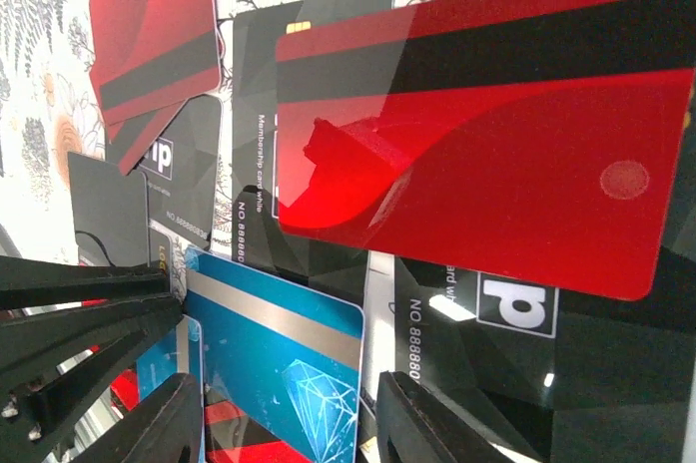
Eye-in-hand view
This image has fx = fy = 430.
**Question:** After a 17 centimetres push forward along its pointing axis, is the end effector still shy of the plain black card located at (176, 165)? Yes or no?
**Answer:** no

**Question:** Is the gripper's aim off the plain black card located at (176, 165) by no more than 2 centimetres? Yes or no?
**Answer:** no

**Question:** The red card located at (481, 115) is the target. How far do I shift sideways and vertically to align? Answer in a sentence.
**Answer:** To face the red card located at (481, 115) head-on, the hand should translate 3.6 centimetres right and 5.8 centimetres up.

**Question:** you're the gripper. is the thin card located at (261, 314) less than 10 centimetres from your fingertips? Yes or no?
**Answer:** yes

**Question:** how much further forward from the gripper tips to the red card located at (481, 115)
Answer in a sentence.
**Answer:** The forward distance from the fingertips along the approach axis to the red card located at (481, 115) is 1.5 centimetres.

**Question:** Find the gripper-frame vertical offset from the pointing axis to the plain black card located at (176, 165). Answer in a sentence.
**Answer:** The up/down move of the end effector in its own frame that lines it up with the plain black card located at (176, 165) is 2.9 centimetres up.

